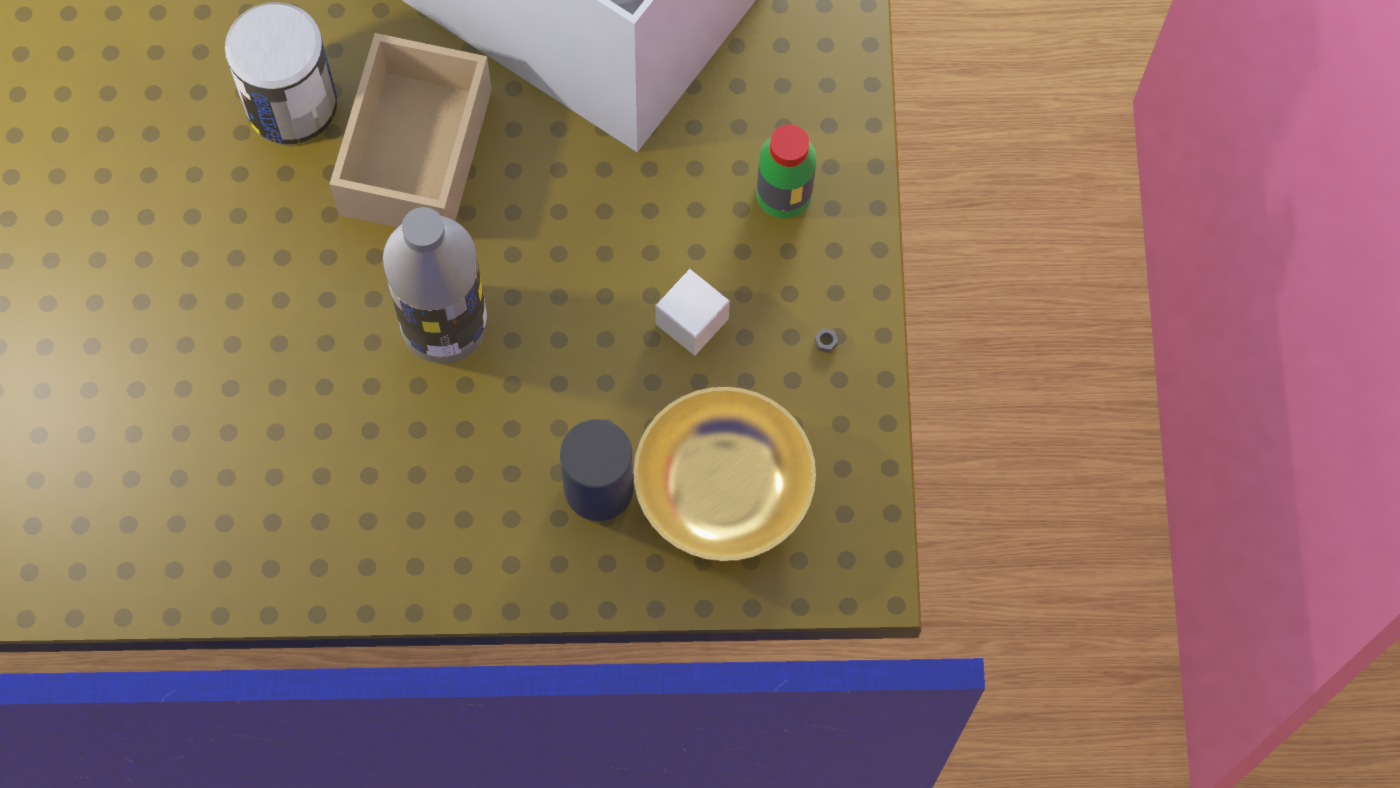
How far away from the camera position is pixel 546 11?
1.931 m

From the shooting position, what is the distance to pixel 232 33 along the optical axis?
1.965m

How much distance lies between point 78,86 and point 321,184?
21.8cm

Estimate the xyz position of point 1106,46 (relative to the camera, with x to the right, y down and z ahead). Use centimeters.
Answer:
(46.1, -39.4, 289.4)

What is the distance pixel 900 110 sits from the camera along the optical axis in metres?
2.864

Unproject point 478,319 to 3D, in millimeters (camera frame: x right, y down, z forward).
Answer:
(-170, -57, 1956)

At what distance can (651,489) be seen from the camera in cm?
194.0

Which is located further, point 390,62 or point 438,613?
point 390,62

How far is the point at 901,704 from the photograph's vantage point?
1681mm

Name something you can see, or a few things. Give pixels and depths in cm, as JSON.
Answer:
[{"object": "cylinder", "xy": [597, 469], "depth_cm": 187.5}, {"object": "bottle", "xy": [786, 172], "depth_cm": 196.9}]

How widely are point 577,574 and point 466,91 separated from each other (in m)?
0.415

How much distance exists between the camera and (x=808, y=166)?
197.4 cm

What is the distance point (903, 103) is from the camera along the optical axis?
2.867 metres

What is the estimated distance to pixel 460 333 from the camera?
1946 millimetres

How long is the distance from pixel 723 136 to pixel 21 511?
62.4cm

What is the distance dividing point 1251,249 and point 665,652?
0.748 meters

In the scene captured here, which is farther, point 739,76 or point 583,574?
point 739,76
